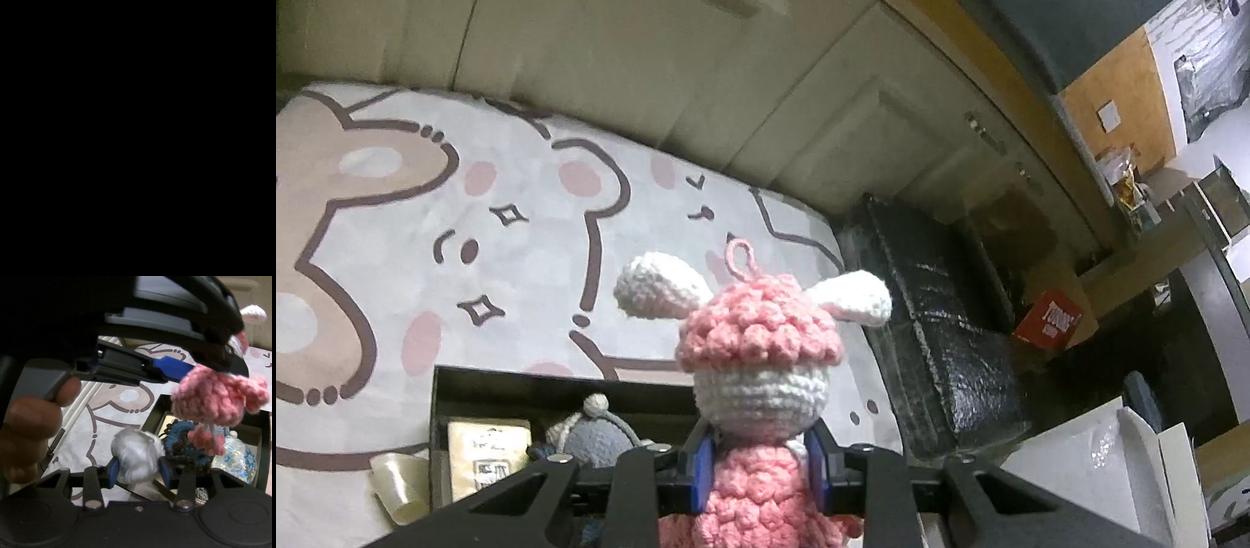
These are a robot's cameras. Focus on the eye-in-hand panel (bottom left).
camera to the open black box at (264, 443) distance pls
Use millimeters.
About 170 millimeters from the camera.

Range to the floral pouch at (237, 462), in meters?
Looks like 0.178 meters.

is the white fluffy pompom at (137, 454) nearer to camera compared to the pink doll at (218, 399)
no

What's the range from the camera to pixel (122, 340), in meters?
Roughly 0.628 meters.

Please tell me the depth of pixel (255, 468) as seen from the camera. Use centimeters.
I'd say 17.2 centimeters.

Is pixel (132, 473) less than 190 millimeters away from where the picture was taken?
yes

